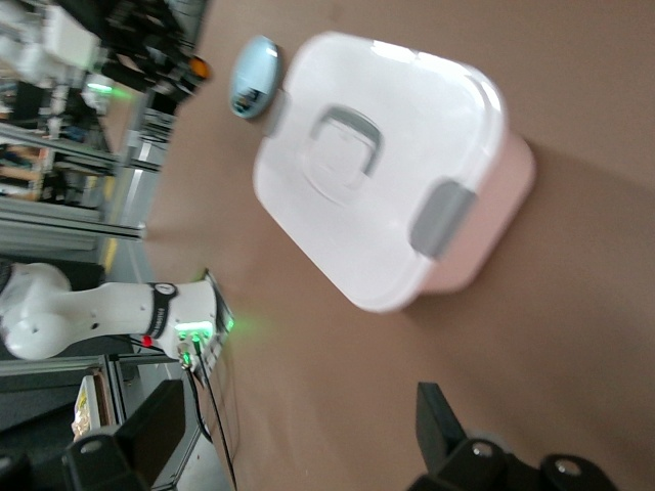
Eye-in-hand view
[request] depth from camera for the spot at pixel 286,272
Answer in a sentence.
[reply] The depth at the spot at pixel 286,272 is 75 cm.
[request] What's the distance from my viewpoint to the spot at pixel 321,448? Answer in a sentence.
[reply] Measured from the camera, the spot at pixel 321,448 is 62 cm away.
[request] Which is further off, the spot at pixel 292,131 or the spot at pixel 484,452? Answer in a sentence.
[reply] As for the spot at pixel 292,131 and the spot at pixel 484,452, the farther away is the spot at pixel 292,131.
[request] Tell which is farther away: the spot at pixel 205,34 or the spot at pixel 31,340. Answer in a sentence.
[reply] Of the spot at pixel 205,34 and the spot at pixel 31,340, the more remote from the camera is the spot at pixel 205,34.
